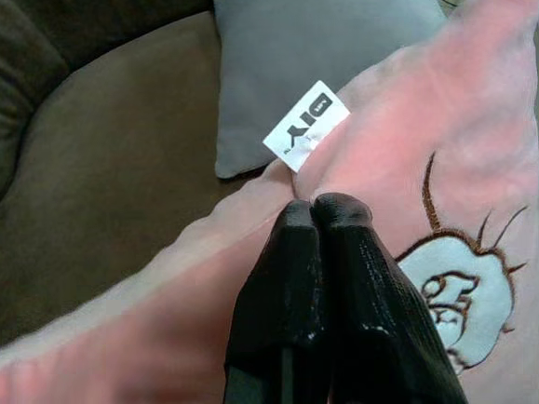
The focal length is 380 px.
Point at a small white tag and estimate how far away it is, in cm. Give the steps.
Location: (315, 115)
Opposite edges: (279, 156), (335, 95)
Size in the image = sqrt((335 - 279)^2 + (156 - 95)^2) = 83 px
Real size ≈ 3.3 cm
Depth = focal length * real size / size in the image = 380 * 3.3 / 83 = 15.1 cm
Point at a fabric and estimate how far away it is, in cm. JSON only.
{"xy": [302, 21], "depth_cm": 32.7}
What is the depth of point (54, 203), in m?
0.407
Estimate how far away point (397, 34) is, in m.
0.316
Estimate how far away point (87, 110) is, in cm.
49.0
